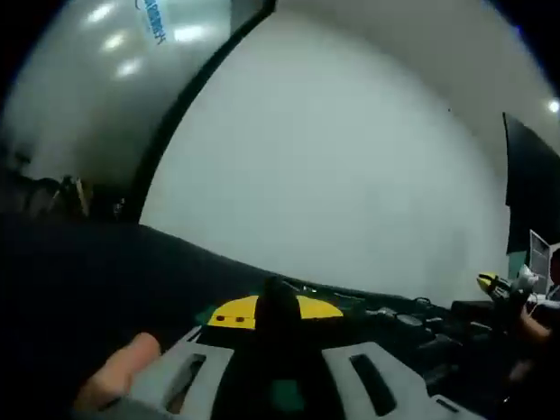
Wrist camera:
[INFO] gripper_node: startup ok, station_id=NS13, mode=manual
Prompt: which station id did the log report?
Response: NS13

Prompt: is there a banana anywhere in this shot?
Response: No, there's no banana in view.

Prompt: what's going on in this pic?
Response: It's a dim fisheye view over a grey and black gripper with a yellow part, with a hand at the lower left, a big pale panel ahead and dark clutter at the right.

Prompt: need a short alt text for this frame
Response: Fisheye wrist-camera view of a dim workspace

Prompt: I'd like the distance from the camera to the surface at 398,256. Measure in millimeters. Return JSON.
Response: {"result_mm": 737}

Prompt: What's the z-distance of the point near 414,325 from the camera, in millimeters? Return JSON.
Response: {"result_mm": 221}

